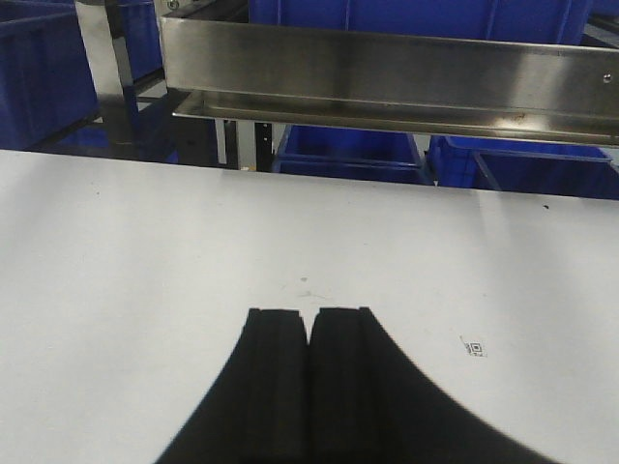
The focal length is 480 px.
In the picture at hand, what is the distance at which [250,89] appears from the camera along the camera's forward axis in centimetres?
50.5

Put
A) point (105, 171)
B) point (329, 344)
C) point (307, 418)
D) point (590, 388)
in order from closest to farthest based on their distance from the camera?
point (307, 418) < point (329, 344) < point (590, 388) < point (105, 171)

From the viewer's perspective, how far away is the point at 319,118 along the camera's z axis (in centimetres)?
52.5

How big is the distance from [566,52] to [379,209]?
0.767ft

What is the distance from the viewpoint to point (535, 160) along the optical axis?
4.080 ft

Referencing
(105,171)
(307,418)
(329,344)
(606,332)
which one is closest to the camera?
(307,418)

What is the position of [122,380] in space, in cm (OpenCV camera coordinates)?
(-13.6, 12.0, 35.6)

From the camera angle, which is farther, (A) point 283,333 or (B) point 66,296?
(B) point 66,296

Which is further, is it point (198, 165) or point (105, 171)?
point (198, 165)

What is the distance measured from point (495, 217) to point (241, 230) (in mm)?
275

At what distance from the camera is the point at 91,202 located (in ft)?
1.70

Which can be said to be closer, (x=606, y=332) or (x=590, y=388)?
(x=590, y=388)

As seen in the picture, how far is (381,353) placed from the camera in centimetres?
9.6

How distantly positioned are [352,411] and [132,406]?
12.11 inches

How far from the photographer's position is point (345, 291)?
0.43 meters

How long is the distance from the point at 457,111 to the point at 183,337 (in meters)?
0.36

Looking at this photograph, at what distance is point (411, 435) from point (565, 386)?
14.48 inches

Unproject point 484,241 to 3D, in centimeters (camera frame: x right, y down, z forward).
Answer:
(18.1, 2.4, 49.4)

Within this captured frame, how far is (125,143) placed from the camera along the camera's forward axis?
68.4 cm

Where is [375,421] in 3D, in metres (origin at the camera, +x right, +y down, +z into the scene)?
(0.011, 0.034, 0.079)

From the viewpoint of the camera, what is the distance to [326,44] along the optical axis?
0.47 m

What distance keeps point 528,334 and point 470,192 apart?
20.1cm

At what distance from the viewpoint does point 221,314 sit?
407mm
